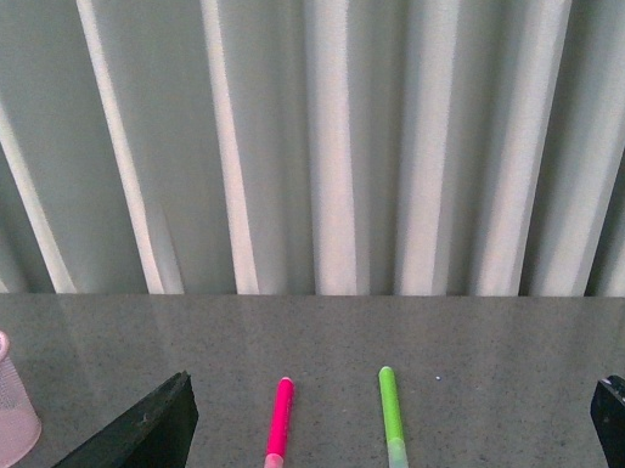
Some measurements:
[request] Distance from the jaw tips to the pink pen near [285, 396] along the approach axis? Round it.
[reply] 28 centimetres
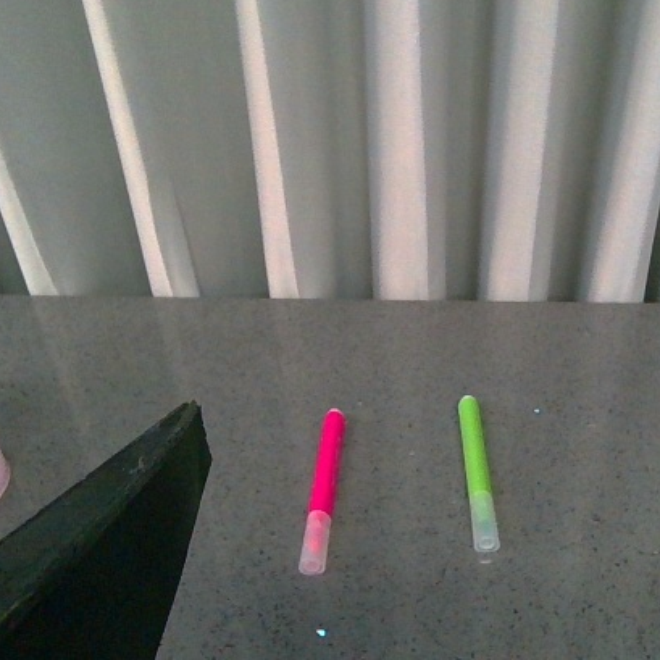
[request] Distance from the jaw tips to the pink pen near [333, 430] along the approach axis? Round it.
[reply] 28 centimetres
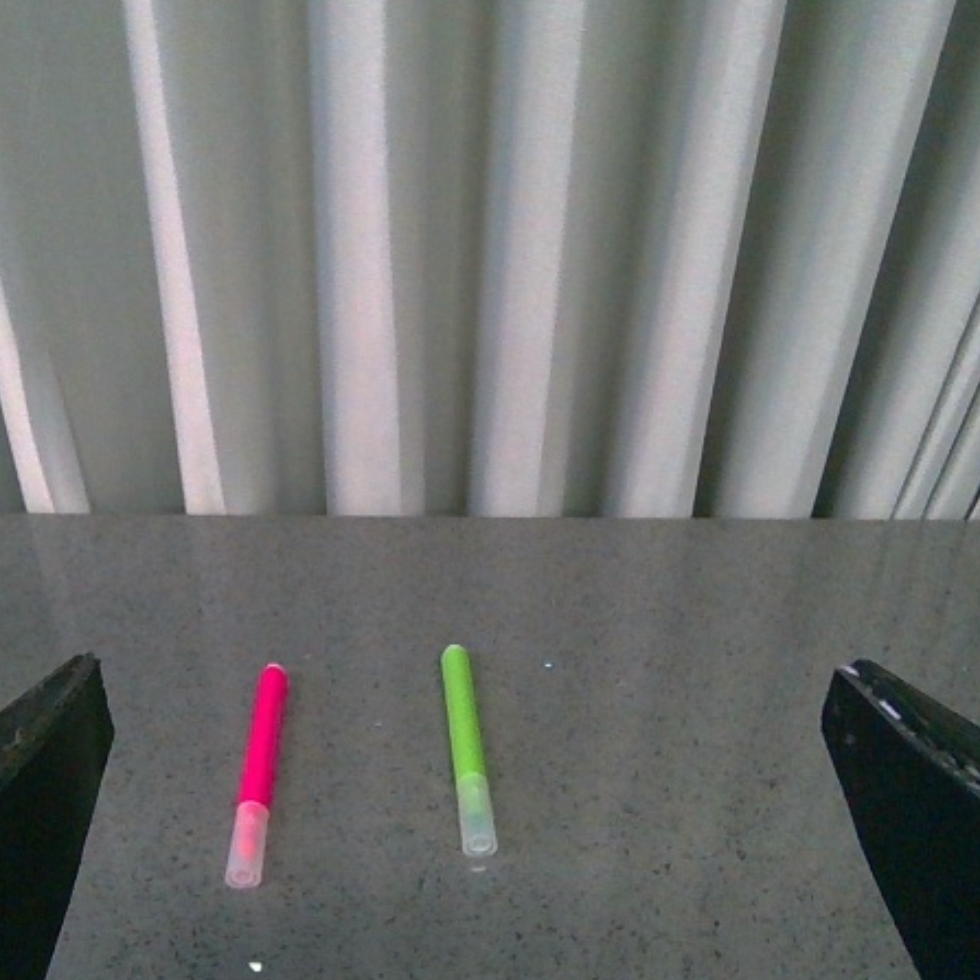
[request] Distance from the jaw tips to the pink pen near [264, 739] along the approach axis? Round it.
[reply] 25 centimetres
